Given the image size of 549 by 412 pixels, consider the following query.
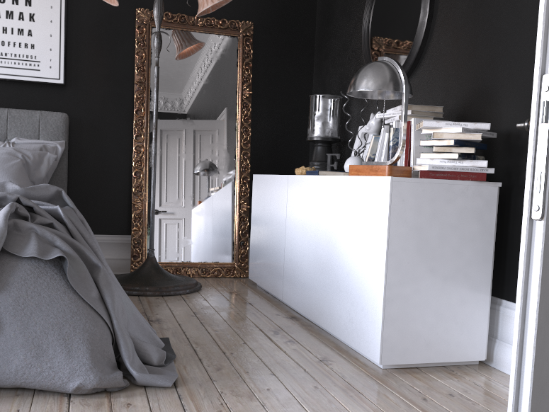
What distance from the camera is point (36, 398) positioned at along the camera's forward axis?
7.52ft

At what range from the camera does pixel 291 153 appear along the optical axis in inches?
223

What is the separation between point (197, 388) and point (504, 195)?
1.70m

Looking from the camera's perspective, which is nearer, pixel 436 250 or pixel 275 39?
pixel 436 250

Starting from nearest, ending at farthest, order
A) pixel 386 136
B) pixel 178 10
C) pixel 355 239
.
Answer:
pixel 355 239 < pixel 386 136 < pixel 178 10

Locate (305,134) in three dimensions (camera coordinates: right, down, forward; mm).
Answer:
(282, -641, 5703)

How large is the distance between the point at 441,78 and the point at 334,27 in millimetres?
1848

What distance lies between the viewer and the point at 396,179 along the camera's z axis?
2745mm

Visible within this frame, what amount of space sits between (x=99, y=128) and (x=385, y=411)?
12.1 feet

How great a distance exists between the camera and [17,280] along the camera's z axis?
2.43 meters

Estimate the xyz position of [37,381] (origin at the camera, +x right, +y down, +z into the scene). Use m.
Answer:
(-0.88, 0.65, 2.31)

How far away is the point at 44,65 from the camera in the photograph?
501 cm

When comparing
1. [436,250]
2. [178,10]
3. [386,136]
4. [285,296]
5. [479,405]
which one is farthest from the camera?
[178,10]

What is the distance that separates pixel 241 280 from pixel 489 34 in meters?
2.86

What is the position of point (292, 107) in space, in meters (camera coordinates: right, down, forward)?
(0.16, -0.88, 5.65)

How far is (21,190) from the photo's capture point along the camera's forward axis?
289 centimetres

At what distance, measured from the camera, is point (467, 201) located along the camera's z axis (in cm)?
285

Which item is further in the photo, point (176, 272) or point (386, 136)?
point (176, 272)

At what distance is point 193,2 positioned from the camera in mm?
5362

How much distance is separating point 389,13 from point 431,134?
4.94 ft

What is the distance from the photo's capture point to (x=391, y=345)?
278 centimetres

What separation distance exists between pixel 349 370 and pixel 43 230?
4.80 feet

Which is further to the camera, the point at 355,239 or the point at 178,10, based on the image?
the point at 178,10
